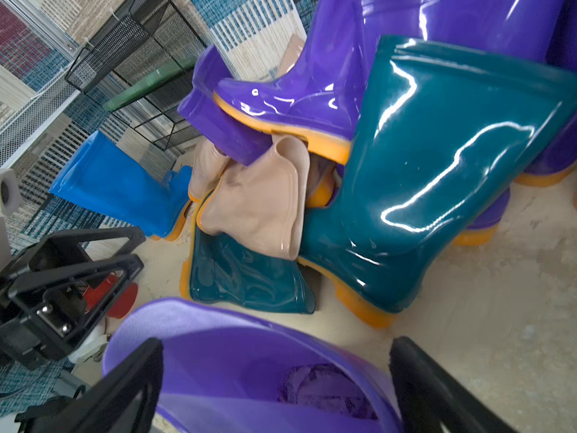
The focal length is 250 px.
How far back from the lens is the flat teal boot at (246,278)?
Depth: 43.3 cm.
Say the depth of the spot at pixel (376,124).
The camera is 25.7 cm from the spot at pixel (376,124).
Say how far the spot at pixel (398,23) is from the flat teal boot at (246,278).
That's roughly 38.3 cm.
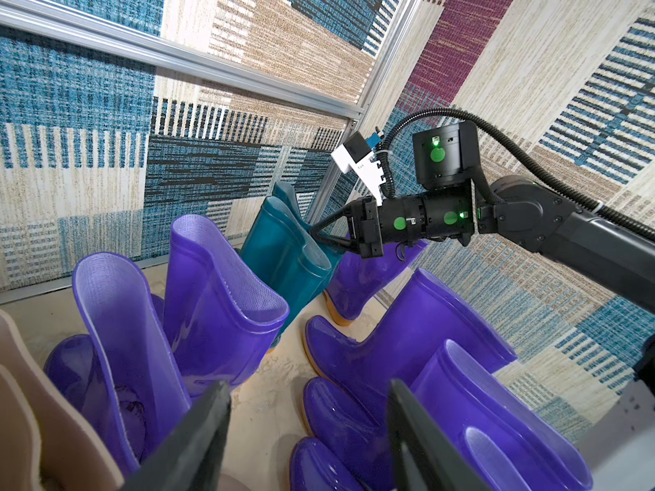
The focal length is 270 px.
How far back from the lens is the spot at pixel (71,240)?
Depth: 45.1 cm.
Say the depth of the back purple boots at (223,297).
The camera is 24.5 cm from the back purple boots at (223,297).
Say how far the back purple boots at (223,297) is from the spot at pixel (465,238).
That's roughly 28.6 cm.
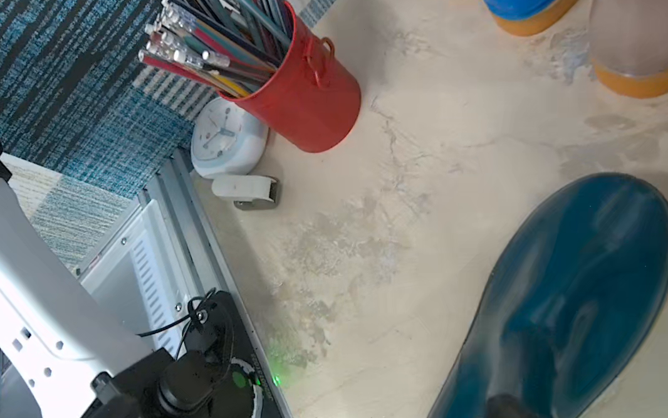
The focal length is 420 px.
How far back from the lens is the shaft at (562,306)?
Depth: 25.5 cm.
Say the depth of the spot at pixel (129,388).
The camera is 27.9 cm from the spot at pixel (129,388).
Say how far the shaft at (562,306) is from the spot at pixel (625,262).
That's roughly 4.3 cm.
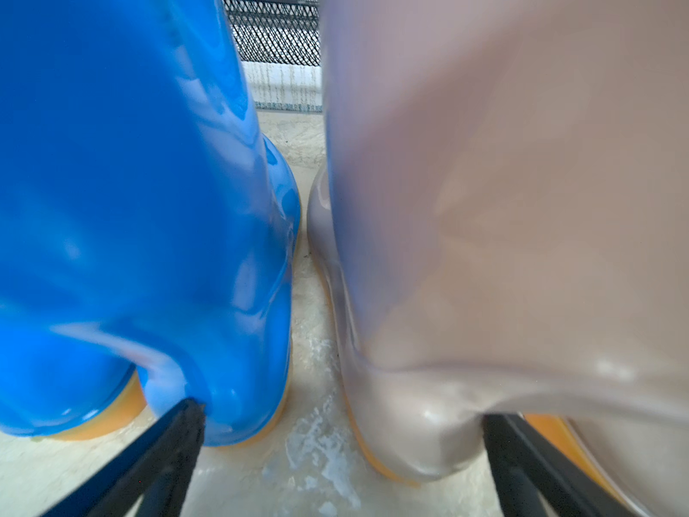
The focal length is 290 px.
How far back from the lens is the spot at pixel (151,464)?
Depth: 7.0 cm.
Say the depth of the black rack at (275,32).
The camera is 34.1 cm from the black rack at (275,32).
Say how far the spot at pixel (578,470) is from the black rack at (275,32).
That's roughly 42.9 cm.
